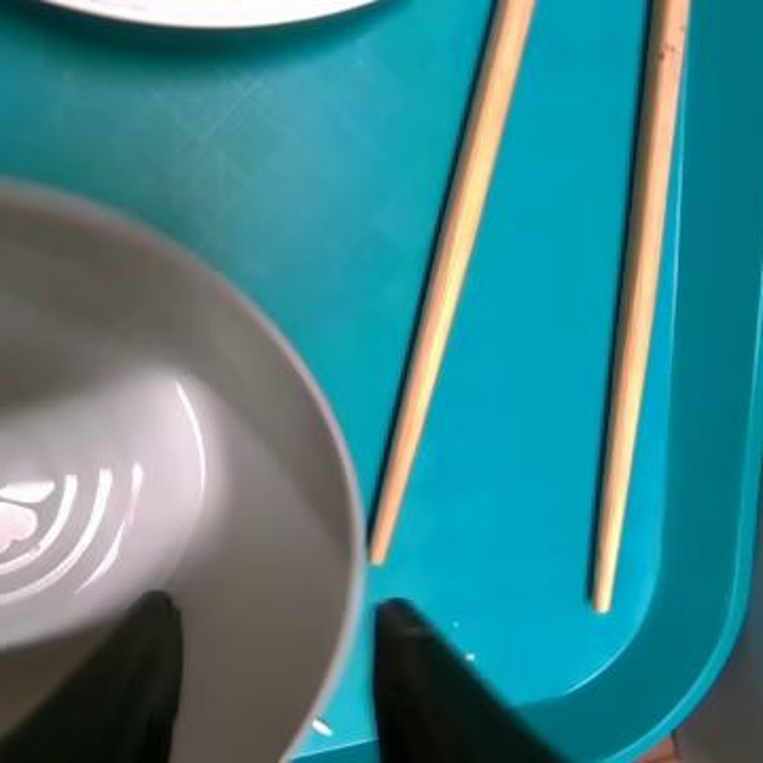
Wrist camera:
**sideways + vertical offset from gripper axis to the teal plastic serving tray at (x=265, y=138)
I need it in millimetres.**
Adjust 2 mm left and 55 mm up.

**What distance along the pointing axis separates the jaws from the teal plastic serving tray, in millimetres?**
79 mm along the approach axis.

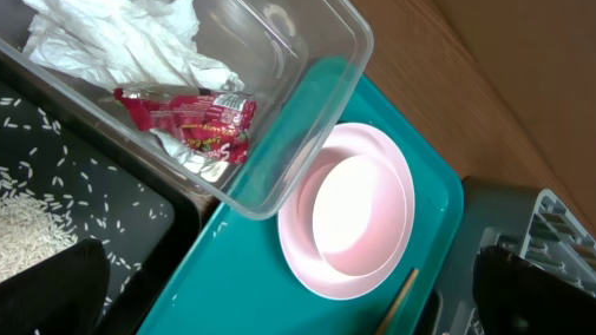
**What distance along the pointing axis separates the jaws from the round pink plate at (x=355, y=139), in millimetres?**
304 mm along the approach axis.

